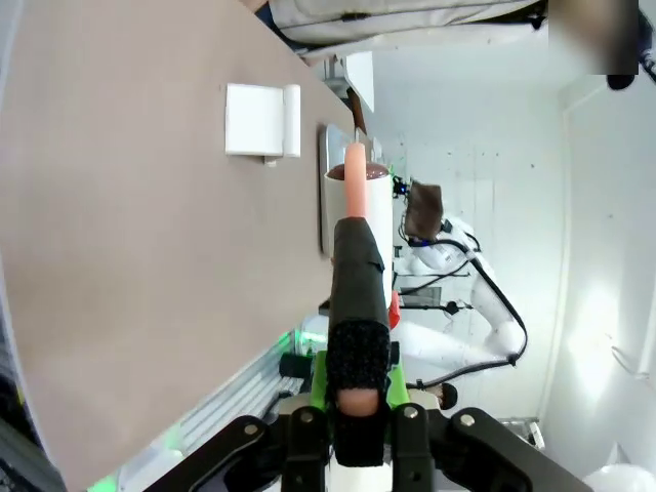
Question: What's the distance to the surface at (563, 166) from the camera position? Roughly is fine.
Answer: around 3.36 m

Question: Taking the surface at (141, 206) as the reference, how far behind it is the surface at (318, 104) in depth? Roughly is fine.
Answer: around 0.56 m

Question: please estimate depth for the surface at (97, 344)
Roughly is fine.
Answer: around 0.29 m

Question: Give me the range from the camera to the surface at (406, 223). Roughly is fine.
Answer: around 1.03 m

Question: Say how far the surface at (325, 139) is from the surface at (97, 344). Roughly is fine.
Answer: around 0.73 m

